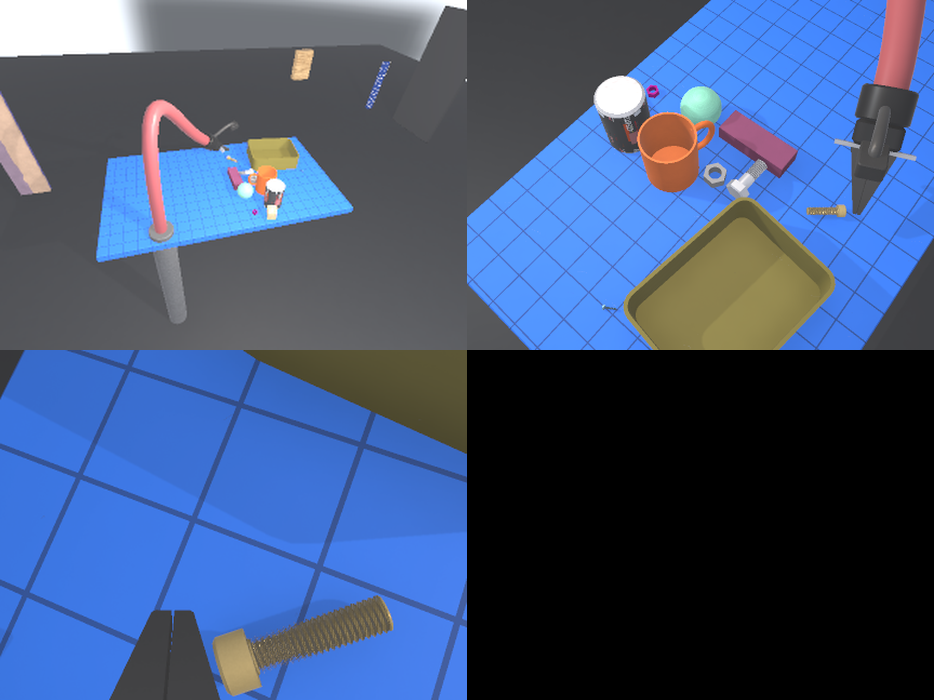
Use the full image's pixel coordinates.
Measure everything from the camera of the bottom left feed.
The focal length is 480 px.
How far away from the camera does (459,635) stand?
165mm

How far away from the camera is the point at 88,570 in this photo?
0.17 meters

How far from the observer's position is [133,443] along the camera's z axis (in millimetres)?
180

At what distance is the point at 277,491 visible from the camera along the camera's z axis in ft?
0.57

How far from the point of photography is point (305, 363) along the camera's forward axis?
0.556 ft

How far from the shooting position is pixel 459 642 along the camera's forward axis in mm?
165

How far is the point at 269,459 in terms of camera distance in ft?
0.58

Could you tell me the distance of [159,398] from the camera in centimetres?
18.3

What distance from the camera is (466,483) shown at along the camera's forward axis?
0.568 feet
